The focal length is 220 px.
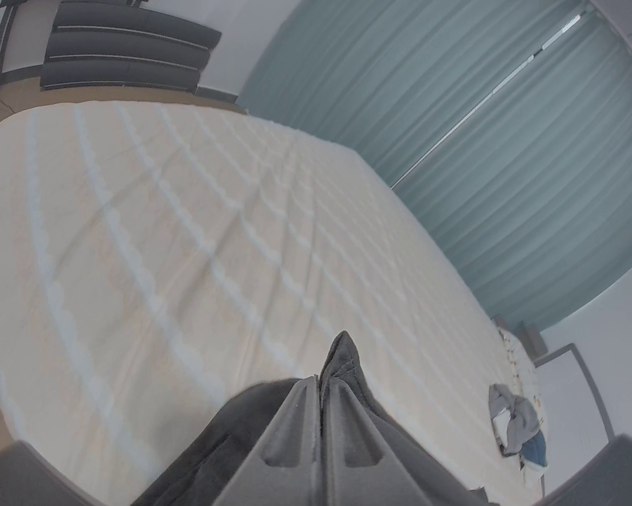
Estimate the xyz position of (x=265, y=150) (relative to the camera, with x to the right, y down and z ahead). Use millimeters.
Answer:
(-117, -238, 476)

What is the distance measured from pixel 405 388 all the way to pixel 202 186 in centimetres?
42.4

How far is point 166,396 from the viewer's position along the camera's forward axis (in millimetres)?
123

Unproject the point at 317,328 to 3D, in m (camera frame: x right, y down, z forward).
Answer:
(0.002, 0.093, 0.257)

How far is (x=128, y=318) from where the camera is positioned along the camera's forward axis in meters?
0.14

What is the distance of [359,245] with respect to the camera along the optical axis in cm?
47.0

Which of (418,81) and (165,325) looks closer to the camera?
(165,325)

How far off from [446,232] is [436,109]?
83.9cm

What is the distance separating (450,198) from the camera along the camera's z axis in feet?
4.33

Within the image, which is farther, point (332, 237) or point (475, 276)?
point (475, 276)

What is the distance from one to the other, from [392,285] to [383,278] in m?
0.03

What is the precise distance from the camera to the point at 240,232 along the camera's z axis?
0.897ft

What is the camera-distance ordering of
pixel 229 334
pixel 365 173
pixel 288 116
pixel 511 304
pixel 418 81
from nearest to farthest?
pixel 229 334, pixel 365 173, pixel 418 81, pixel 511 304, pixel 288 116

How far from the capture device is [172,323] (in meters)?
0.16

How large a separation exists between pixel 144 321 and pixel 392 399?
309 millimetres

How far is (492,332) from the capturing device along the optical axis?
0.95m

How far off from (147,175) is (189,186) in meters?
0.06

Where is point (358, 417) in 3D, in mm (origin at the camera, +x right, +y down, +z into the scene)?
(14, 54, 59)

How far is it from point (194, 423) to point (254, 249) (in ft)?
0.66

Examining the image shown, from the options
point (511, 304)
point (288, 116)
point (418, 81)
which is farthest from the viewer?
point (288, 116)

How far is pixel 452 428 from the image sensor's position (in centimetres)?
28.5

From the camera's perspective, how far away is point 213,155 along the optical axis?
0.34 metres
